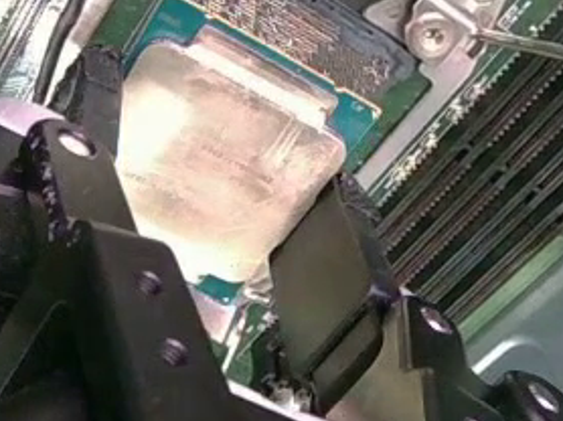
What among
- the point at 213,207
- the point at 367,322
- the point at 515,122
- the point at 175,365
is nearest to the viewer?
the point at 175,365

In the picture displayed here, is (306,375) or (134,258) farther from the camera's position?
(306,375)

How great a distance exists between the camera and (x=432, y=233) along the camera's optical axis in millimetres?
194

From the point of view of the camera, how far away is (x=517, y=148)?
181mm

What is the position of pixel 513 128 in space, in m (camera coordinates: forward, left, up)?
(0.181, -0.049, 0.018)

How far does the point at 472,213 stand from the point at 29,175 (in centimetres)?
11.7

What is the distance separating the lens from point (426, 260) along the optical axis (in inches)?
7.84

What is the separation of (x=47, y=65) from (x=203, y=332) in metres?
0.097

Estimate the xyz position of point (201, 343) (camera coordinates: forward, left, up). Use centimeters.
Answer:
(8.2, 0.8, -1.3)

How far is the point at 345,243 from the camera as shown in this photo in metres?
0.141

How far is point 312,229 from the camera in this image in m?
0.152

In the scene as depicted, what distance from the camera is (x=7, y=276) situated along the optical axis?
103mm

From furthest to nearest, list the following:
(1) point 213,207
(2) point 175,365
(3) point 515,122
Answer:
(3) point 515,122 > (1) point 213,207 > (2) point 175,365

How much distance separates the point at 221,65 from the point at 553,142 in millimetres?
85

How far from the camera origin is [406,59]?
0.168 meters

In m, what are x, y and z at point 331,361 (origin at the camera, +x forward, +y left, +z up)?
(0.130, -0.008, -0.024)

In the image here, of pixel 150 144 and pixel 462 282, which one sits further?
pixel 462 282

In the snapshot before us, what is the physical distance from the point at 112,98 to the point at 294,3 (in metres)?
0.047

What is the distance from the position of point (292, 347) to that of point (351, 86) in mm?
59

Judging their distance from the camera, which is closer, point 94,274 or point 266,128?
point 94,274

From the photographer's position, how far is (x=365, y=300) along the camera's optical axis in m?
0.129

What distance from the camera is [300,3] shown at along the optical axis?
6.25 inches

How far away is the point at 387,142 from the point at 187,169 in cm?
5.3
